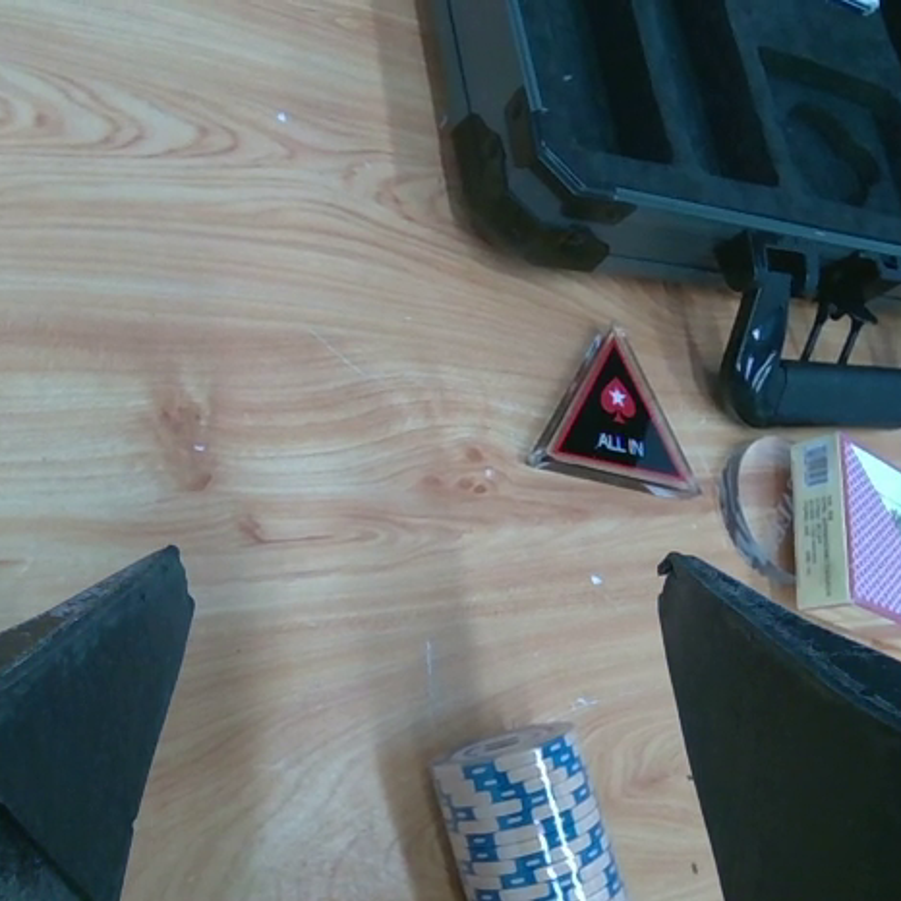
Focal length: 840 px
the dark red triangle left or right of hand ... right
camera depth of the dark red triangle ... 11.3 inches
